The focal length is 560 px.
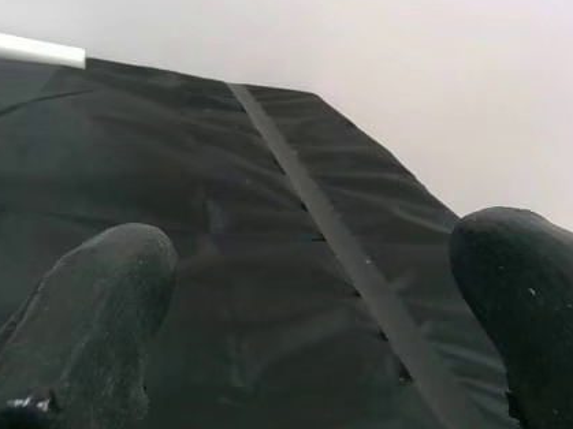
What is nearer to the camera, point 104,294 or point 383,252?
point 104,294

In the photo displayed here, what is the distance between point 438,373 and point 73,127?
28.5cm

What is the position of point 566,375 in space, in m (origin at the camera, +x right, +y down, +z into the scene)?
(0.035, 0.020, 0.071)

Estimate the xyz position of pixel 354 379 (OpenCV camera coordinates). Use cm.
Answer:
(2.5, 6.0, 20.6)

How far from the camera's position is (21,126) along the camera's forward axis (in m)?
0.354

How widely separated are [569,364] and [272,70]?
584 mm

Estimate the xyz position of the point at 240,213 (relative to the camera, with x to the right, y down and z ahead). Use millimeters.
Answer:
(-27, -1, 314)

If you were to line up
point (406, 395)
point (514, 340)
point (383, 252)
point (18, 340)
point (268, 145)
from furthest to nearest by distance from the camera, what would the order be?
point (268, 145)
point (383, 252)
point (406, 395)
point (514, 340)
point (18, 340)

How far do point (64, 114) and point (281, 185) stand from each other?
16.9 cm

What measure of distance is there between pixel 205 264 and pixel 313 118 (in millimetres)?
325

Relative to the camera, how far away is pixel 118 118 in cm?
41.3

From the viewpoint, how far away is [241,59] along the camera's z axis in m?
0.606

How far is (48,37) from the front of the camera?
1.757 ft

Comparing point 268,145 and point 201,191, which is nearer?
point 201,191

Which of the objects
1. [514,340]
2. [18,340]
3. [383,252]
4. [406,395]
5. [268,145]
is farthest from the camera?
[268,145]

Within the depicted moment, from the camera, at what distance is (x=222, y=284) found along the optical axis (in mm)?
243

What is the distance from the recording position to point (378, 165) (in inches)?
18.47

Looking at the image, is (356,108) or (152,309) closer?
(152,309)

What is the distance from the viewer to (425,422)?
0.194 m

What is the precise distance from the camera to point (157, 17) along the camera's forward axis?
559 millimetres

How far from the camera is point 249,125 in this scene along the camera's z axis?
48.2 centimetres

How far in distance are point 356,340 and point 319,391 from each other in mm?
38

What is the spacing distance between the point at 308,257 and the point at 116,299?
0.217 m
